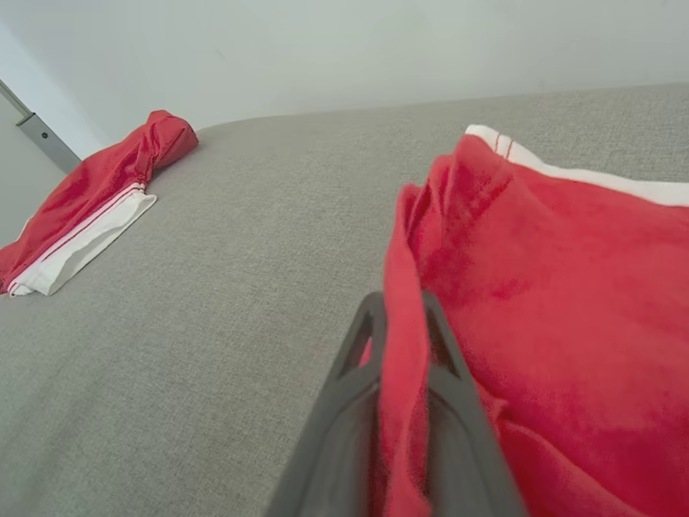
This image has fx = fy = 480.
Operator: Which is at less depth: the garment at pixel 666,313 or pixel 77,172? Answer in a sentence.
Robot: The garment at pixel 666,313 and pixel 77,172 differ in depth, and the closer of them is the garment at pixel 666,313.
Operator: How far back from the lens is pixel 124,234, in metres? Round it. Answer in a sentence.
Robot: Pixel 124,234 has a depth from the camera of 0.47 metres.
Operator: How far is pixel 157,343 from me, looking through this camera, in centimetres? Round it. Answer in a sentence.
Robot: The camera sees pixel 157,343 at a depth of 32 centimetres.
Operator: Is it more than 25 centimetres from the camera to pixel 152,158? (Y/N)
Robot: Y
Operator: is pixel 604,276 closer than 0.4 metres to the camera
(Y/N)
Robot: Y
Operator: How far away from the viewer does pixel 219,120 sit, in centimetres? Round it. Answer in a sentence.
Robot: Pixel 219,120 has a depth from the camera of 87 centimetres.
